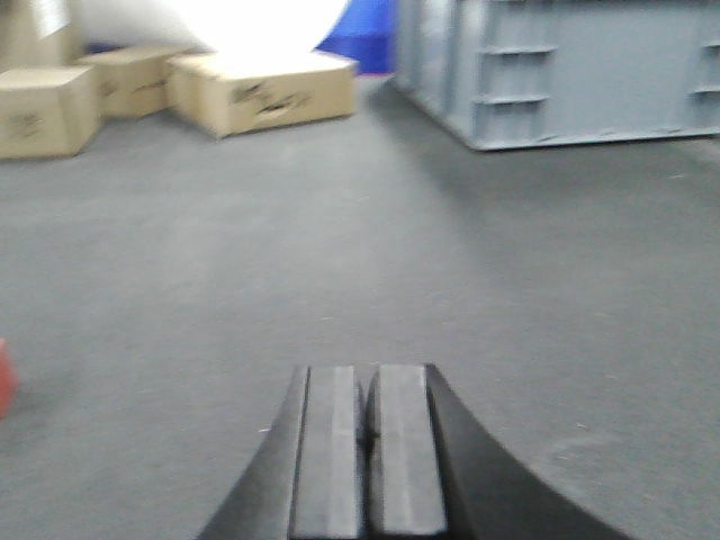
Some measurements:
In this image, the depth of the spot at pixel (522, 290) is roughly 460 millimeters.
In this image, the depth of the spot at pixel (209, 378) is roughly 368 millimeters.
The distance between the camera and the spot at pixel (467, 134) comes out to 808 millimeters.
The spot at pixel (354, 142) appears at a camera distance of 834 millimeters.
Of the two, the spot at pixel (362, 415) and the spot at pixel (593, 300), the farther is the spot at pixel (593, 300).
